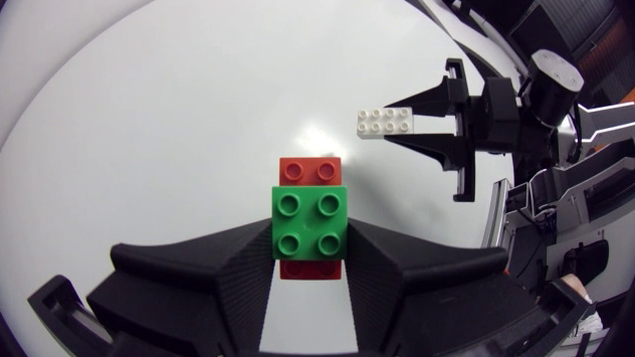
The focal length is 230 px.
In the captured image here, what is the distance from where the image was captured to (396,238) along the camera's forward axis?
69 millimetres

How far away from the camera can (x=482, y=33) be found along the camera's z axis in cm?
88.8

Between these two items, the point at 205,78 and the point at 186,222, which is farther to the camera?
the point at 205,78

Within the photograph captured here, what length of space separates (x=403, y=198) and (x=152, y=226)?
333mm

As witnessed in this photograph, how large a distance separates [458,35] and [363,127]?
86.9cm

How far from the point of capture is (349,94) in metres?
0.349

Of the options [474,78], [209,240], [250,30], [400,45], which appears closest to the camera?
[209,240]

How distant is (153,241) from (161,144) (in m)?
0.121

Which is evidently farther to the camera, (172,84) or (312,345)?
(172,84)

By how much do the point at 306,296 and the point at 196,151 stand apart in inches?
8.50

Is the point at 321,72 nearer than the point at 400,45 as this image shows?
Yes

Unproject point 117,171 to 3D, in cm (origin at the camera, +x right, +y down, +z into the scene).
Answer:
(-25.2, -0.3, 20.5)

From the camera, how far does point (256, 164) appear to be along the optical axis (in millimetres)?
268

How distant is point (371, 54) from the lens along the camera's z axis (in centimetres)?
40.6

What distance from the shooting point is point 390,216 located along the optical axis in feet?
0.994

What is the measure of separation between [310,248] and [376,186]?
0.232m

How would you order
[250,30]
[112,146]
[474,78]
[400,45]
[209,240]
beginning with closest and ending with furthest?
[209,240], [112,146], [250,30], [400,45], [474,78]

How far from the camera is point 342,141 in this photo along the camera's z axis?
31.5 centimetres

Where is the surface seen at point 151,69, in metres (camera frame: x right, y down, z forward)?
(-0.259, -0.165, 0.256)

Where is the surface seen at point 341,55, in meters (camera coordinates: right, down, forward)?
(0.046, -0.224, 0.377)

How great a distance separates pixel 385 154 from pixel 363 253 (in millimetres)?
280

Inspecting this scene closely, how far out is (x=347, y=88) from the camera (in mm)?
351

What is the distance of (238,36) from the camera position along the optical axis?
32.2 centimetres
